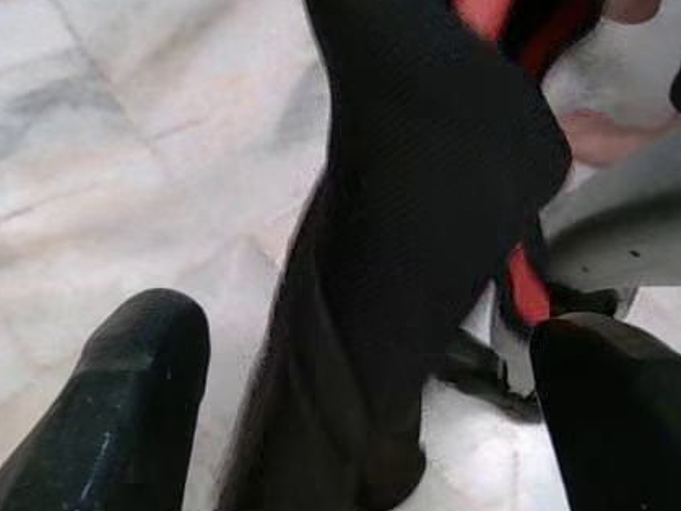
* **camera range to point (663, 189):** 373 mm.
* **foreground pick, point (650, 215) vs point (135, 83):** Point (650, 215).
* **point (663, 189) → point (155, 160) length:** 682 mm.
